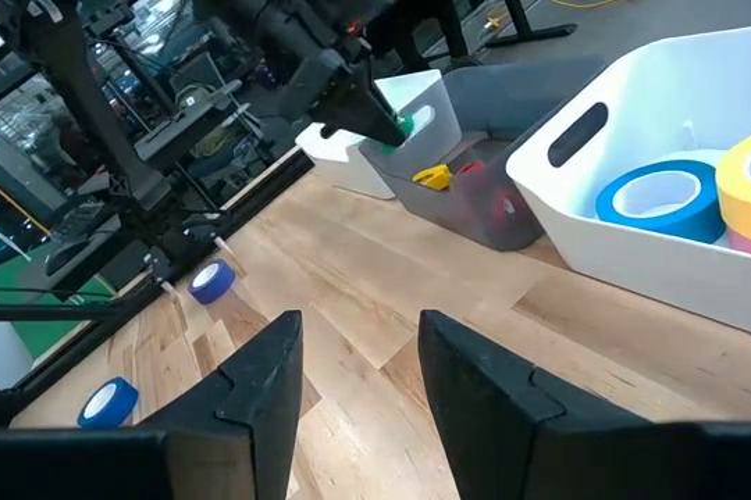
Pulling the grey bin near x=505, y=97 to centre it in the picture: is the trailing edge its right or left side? right
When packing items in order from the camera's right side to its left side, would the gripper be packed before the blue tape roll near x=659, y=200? no
